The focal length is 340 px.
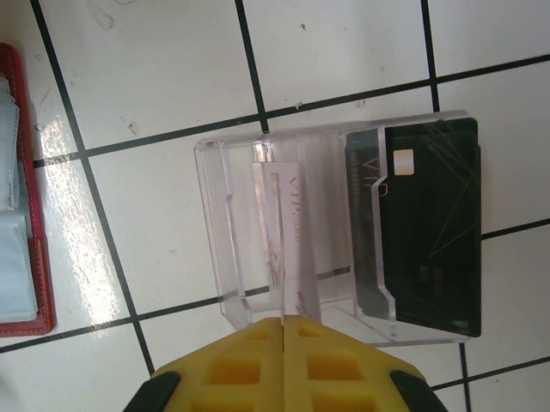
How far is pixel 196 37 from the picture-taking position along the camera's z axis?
17.8 centimetres

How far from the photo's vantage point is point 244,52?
181 mm

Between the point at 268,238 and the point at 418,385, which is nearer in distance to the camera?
the point at 418,385

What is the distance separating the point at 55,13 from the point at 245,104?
0.105 m

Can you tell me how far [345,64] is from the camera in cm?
18.7

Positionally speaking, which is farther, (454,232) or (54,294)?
(54,294)

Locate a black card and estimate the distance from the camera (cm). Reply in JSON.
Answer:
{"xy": [425, 224], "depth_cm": 14.6}

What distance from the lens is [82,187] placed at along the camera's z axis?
186mm

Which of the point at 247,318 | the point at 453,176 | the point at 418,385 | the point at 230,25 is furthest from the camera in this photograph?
the point at 247,318

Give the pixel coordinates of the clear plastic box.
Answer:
(215,215)

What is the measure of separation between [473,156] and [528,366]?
19.1 cm

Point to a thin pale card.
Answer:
[279,239]

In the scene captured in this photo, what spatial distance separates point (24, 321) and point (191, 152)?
137mm

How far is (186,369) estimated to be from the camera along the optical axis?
2.53 inches

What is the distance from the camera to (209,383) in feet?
0.203

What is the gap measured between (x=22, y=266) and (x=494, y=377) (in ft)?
1.010

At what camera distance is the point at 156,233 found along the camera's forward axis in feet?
0.639

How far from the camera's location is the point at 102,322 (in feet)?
0.661

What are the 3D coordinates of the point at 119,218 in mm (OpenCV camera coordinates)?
(-88, 5, 191)

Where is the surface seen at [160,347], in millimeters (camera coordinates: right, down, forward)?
(-70, 85, 207)
